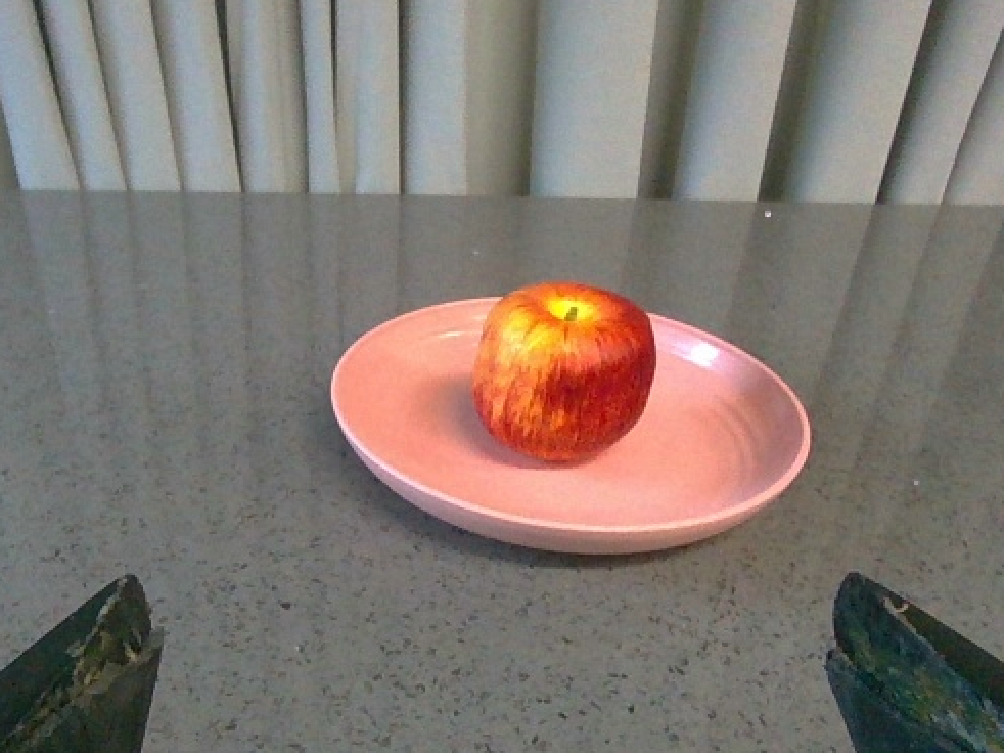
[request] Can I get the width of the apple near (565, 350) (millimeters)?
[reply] ~67 millimeters
